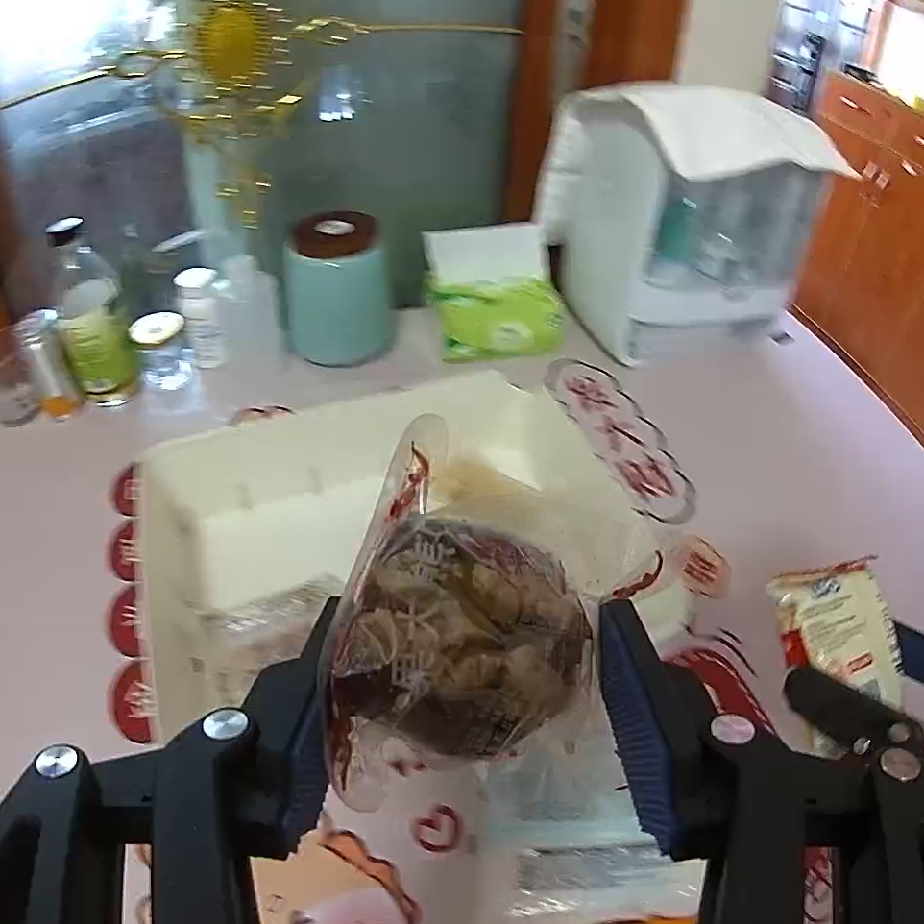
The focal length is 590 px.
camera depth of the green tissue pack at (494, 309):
58.2 cm
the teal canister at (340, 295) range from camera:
53.5 cm
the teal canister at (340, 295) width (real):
10.7 cm
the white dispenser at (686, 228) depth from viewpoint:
52.0 cm
